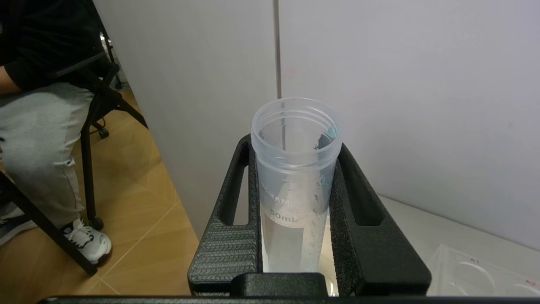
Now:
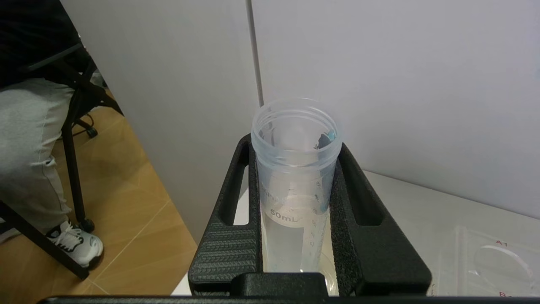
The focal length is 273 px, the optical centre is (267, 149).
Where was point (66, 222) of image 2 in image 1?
[78, 219]
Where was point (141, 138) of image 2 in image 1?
[159, 145]
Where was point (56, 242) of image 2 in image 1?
[69, 238]
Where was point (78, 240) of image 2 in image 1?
[89, 238]
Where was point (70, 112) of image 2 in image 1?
[89, 115]
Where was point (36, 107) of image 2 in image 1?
[60, 110]
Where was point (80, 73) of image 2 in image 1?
[100, 78]
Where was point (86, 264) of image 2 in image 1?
[95, 261]
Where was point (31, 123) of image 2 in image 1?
[56, 125]
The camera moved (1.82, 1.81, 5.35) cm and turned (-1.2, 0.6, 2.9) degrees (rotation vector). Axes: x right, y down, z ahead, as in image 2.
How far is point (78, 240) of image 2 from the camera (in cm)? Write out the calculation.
Same point in image 1: (89, 238)
Lens distortion: small
Without the rotation = (89, 238) rotated by (1.2, -0.6, -2.9) degrees = (91, 241)
Shift in x = 91 - 78 = 13 px
Pixels from centre = 91 - 267 = -176 px
Depth = (focal length * move right - pixels from centre * move ahead) / shift = (273 * 1.82 - (-176) * 5.35) / 13 = (496.86 - (-941.6)) / 13 = 1438.46 / 13 = 110.7 cm
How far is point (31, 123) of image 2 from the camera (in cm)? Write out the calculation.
Same point in image 1: (56, 125)
Lens distortion: small
Without the rotation = (56, 125) rotated by (1.2, -0.6, -2.9) degrees = (50, 130)
Shift in x = 50 - 31 = 19 px
Pixels from centre = 50 - 267 = -217 px
Depth = (focal length * move right - pixels from centre * move ahead) / shift = (273 * 1.82 - (-217) * 5.35) / 19 = (496.86 - (-1160.95)) / 19 = 1657.81 / 19 = 87.3 cm
